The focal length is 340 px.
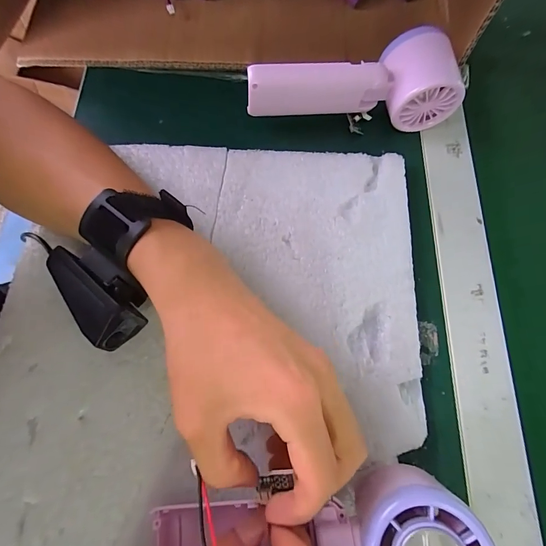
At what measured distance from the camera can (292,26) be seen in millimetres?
331

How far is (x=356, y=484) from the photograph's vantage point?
0.670ft

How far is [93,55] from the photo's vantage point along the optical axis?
30.1cm

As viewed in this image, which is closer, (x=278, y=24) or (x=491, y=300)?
(x=491, y=300)

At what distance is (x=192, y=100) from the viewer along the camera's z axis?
0.329m

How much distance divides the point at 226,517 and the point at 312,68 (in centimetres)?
29.0

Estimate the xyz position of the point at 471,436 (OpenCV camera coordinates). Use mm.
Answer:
(129, 106, 223)

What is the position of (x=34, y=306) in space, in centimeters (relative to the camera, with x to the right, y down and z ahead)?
(-16.4, 2.3, 23.4)

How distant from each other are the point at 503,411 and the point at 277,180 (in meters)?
0.224

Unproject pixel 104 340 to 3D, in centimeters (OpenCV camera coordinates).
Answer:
(-9.6, 3.8, 19.6)

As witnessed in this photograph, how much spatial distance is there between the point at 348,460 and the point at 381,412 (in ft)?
0.185

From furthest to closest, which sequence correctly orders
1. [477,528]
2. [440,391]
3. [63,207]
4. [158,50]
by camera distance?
[158,50]
[440,391]
[63,207]
[477,528]

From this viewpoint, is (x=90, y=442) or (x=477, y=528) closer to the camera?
(x=477, y=528)

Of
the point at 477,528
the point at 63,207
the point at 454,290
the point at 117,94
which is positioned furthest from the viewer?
the point at 117,94

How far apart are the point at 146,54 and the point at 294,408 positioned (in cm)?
32.0

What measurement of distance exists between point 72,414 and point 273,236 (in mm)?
174

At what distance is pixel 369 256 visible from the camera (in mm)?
245

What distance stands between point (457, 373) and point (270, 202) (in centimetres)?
17.9

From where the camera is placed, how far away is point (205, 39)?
0.303 metres

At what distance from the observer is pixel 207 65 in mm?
301

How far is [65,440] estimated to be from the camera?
20.9cm

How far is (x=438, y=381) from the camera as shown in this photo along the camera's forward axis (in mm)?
232
